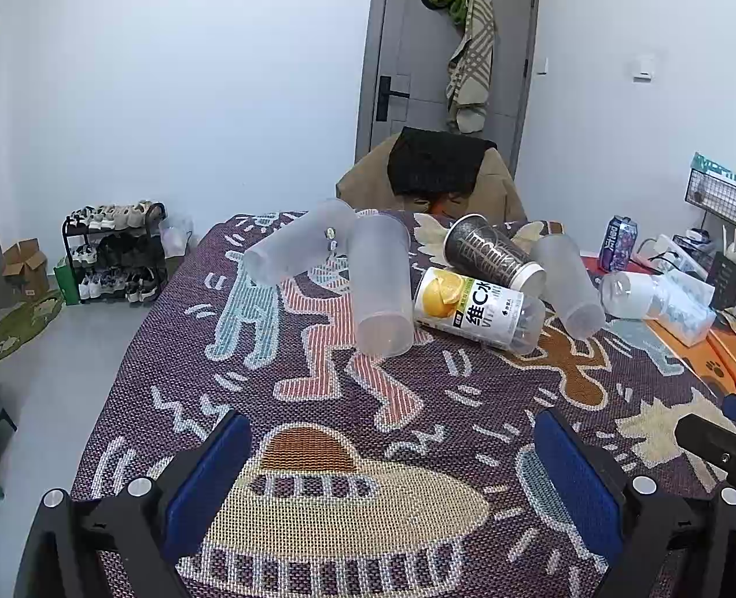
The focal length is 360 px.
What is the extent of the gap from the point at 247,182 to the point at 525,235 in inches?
59.17

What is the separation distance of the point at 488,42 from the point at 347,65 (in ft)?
2.283

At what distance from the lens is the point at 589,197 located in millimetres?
1229

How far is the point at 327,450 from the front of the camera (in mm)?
239

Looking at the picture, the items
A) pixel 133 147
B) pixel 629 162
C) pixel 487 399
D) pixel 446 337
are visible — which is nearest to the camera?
pixel 487 399

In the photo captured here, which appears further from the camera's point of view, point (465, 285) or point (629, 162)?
point (629, 162)

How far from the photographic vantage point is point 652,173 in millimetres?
861

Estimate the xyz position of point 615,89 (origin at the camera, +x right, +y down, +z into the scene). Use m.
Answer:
(0.944, -0.841, 0.957)

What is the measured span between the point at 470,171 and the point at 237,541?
3.448 feet

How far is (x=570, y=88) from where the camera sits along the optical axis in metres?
1.226

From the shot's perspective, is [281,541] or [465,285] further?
[465,285]

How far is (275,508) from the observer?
0.625 feet

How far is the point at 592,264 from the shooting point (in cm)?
63.0

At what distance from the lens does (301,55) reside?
1.407 m

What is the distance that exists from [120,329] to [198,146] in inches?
39.83

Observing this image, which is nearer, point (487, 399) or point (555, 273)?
point (487, 399)

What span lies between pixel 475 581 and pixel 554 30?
2.070 metres

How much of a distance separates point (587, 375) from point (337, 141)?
5.383 ft

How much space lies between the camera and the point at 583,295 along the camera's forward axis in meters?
0.371

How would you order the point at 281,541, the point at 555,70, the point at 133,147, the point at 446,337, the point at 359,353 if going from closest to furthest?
the point at 281,541, the point at 359,353, the point at 446,337, the point at 555,70, the point at 133,147

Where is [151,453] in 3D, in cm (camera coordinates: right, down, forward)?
(-16.2, 11.0, 20.8)

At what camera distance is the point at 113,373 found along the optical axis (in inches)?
49.53

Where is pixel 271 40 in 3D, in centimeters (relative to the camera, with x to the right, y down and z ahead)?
(-48.6, -125.1, 134.4)
